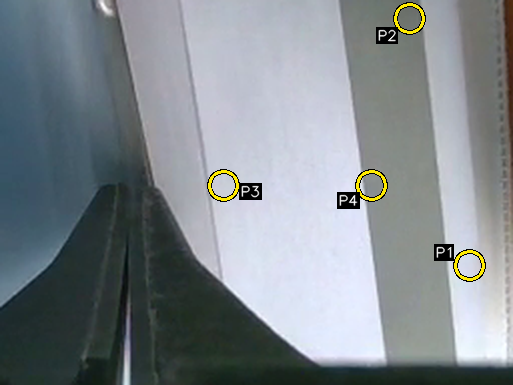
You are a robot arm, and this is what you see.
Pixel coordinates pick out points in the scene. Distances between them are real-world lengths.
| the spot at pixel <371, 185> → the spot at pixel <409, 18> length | 3.3 cm |
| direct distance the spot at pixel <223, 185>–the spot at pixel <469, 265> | 6.2 cm |
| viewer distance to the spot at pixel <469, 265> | 19.2 cm |
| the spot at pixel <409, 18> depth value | 16.6 cm |
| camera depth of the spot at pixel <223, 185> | 16.0 cm |
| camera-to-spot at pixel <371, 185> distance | 17.4 cm |
